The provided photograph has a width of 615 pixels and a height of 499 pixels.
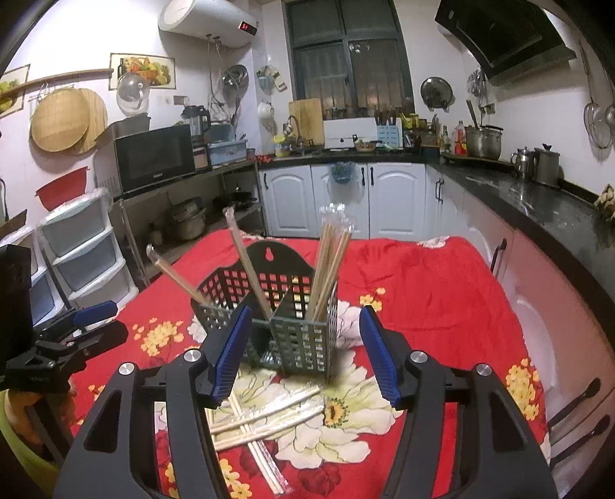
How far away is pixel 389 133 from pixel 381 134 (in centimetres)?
7.3

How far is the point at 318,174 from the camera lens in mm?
1656

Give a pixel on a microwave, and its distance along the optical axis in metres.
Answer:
(153, 161), 0.855 metres

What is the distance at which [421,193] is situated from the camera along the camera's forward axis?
1460mm

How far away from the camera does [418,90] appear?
1.536m

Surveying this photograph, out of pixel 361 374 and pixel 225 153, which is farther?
pixel 225 153

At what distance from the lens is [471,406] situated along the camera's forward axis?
0.049 metres

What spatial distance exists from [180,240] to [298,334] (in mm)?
1239

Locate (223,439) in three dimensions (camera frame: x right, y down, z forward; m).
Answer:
(-0.094, 0.215, 0.194)

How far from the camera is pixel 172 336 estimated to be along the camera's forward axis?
0.360m

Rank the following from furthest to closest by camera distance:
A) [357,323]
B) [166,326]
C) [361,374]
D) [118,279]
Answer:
[118,279] > [166,326] > [357,323] > [361,374]

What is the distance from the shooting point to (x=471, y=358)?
9.36 inches

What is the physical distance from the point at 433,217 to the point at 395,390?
4.651 feet

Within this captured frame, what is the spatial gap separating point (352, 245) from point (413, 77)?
6.419 feet

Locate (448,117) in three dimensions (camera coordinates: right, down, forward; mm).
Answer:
(1243, -1167, 1526)

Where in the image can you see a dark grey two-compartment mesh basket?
(303,345)

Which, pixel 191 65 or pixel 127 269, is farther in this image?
pixel 191 65

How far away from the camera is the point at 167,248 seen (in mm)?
1158

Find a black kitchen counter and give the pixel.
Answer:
(538,199)

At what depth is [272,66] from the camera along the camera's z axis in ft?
5.911
